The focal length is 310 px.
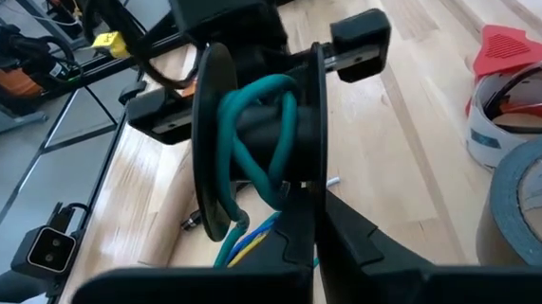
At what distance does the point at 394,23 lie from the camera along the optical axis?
41.1 cm

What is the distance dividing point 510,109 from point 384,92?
0.395ft

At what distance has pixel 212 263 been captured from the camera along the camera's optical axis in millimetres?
297

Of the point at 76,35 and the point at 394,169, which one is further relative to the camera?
the point at 76,35

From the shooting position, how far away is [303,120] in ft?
0.361

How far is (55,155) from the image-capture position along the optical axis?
7.059 feet

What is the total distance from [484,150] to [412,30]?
0.217m

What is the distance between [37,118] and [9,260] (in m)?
1.390

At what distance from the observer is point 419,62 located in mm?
351

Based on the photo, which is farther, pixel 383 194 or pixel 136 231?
pixel 136 231

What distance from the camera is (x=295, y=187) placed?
11.3 centimetres

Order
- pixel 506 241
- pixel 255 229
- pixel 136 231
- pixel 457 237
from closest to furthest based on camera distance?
pixel 506 241 → pixel 457 237 → pixel 255 229 → pixel 136 231

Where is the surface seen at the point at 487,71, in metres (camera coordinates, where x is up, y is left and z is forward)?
(0.064, -0.172, 0.237)

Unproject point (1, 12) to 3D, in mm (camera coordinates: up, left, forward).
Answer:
(1362, 2631, 3079)

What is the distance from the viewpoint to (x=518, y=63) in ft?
0.754

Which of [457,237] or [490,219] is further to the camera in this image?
[457,237]

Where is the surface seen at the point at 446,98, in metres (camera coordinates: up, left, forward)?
(0.054, -0.180, 0.307)

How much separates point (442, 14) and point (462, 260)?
317 millimetres

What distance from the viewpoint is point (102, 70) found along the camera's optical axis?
0.664 meters

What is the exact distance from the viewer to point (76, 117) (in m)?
2.393

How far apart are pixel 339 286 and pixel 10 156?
10.083 feet

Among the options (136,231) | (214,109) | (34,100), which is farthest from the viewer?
(34,100)

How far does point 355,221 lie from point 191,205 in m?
0.290
